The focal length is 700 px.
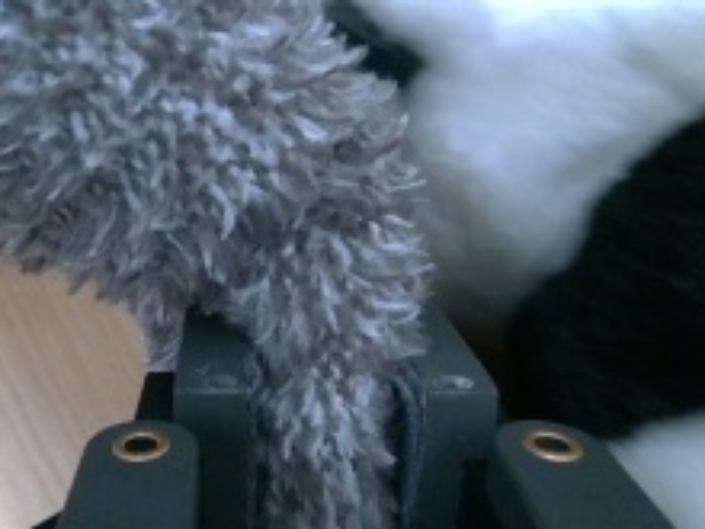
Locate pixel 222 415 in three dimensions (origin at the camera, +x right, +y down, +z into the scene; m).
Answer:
(-0.014, 0.016, 0.074)

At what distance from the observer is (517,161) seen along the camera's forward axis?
0.105 meters

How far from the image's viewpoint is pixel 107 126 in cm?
7.8

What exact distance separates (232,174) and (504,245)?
0.153 feet

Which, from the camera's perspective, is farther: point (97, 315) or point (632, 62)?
point (97, 315)

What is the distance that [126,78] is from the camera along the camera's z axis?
0.254 feet

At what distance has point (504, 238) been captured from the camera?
10.9 centimetres

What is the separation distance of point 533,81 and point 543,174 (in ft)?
0.042

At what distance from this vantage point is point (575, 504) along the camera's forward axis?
6.5 centimetres

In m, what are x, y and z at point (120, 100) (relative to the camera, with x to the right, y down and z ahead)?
(-0.027, -0.019, 0.078)

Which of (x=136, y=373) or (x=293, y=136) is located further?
(x=136, y=373)

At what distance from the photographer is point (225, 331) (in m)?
0.085

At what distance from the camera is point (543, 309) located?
0.110m

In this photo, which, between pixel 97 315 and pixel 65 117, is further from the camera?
pixel 97 315

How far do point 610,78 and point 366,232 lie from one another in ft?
0.130

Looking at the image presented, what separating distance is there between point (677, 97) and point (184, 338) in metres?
0.069

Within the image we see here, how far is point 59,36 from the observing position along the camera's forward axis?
0.244 feet

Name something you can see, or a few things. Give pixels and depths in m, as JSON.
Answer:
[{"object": "cloth", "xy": [181, 152], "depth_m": 0.080}]
